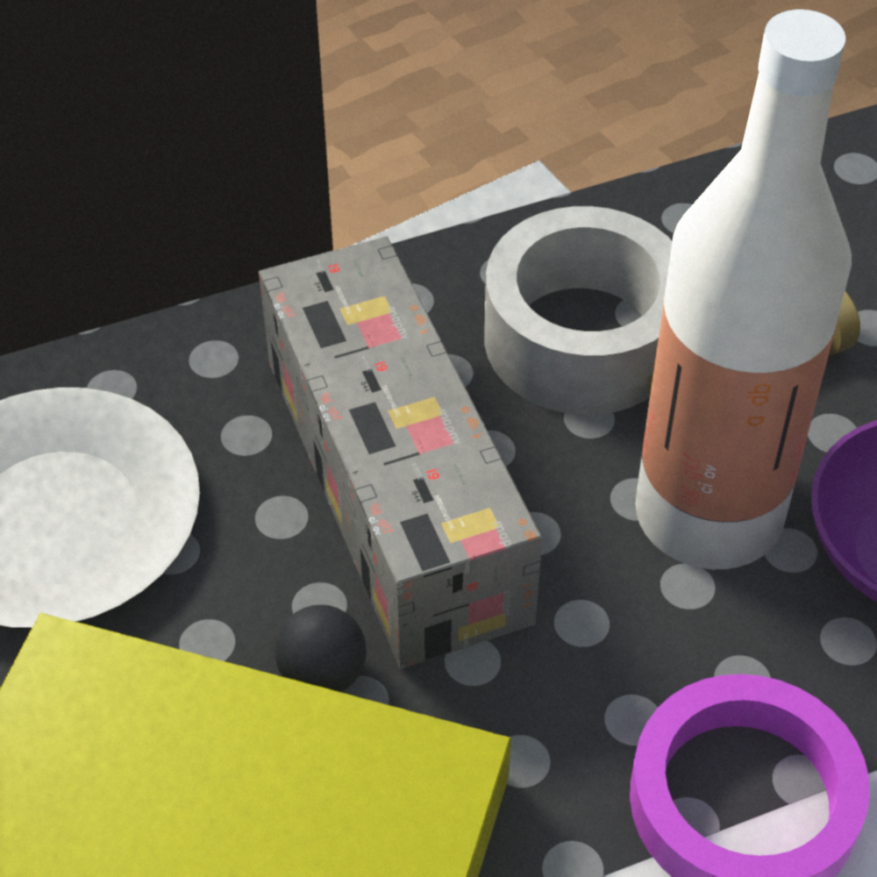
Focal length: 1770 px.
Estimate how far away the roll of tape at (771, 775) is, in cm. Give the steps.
Actual span ~ 10.4 cm
Endpoints: (631, 775), (867, 775)
Span in pixels = 867 - 631 = 236 px
Distance from the camera = focal length * actual span / span in pixels = 1770 * 10.4 / 236 = 78.0 cm
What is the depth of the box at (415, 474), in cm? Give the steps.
Actual span ~ 21.6 cm
Endpoints: (321, 255), (486, 640)
Span in pixels = sqrt((486 - 321)**2 + (640 - 255)**2) = 419 px
Distance from the camera = focal length * actual span / span in pixels = 1770 * 21.6 / 419 = 91.2 cm
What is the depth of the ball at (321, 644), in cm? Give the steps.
Actual span ~ 4.1 cm
Endpoints: (278, 633), (364, 656)
Span in pixels = sqrt((364 - 278)**2 + (656 - 633)**2) = 89 px
Distance from the camera = focal length * actual span / span in pixels = 1770 * 4.1 / 89 = 81.5 cm
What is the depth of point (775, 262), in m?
0.722
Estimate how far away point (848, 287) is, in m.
0.998
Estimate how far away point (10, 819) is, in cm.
75.4
